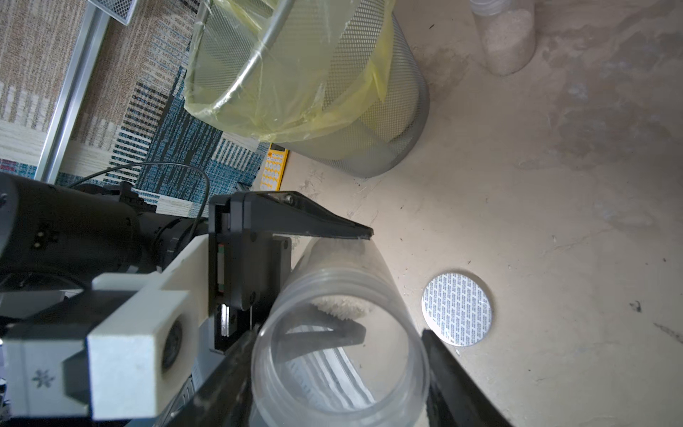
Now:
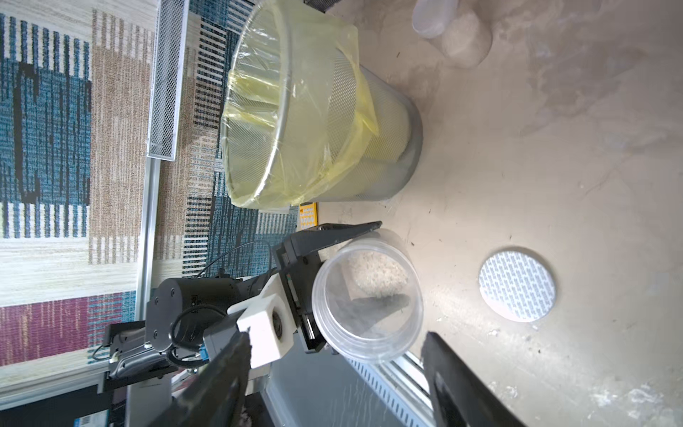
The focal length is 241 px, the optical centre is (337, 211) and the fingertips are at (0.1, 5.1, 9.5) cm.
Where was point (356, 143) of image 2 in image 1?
[357, 100]
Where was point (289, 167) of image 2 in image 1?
[268, 90]
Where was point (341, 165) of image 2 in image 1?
[331, 118]
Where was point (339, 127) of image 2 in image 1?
[344, 70]
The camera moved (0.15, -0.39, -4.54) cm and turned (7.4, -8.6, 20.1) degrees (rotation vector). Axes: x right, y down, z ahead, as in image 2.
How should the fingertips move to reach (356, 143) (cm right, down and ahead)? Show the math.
Match in image 1: (357, 100)
Lens distortion: small
Corrected for the turn = (357, 100) rotated by (-7.4, 8.6, -20.1) degrees = (358, 128)
Parallax in y = 128 - 143 = -15 px
Pixels from centre = 128 - 211 = -83 px
Depth = (focal length · move down - pixels from centre · move ahead) / parallax = (241 · (-0.39) - (-83) · (-4.54)) / (-15) = (-93.99 - 376.82) / (-15) = -470.81 / (-15) = 31.4 cm
Right of the camera ≈ 2.5 cm
Down from the camera ≈ -8.2 cm
From the fingertips = (right, down, depth) - fingertips = (2.5, -8.2, 31.4) - (0.1, 5.1, 9.5) = (2.4, -13.3, 21.9) cm
Between the fingers? no
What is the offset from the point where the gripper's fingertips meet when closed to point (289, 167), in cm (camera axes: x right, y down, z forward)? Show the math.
Match in image 1: (268, 90)
Lens distortion: small, but non-square pixels can throw off triangulation
Depth by eye ≈ 28.0 cm
Right of the camera ≈ -5.6 cm
Down from the camera ≈ -4.7 cm
From the fingertips = (right, down, depth) - fingertips = (-5.6, -4.7, 28.0) - (0.1, 5.1, 9.5) = (-5.7, -9.8, 18.5) cm
Between the fingers? no
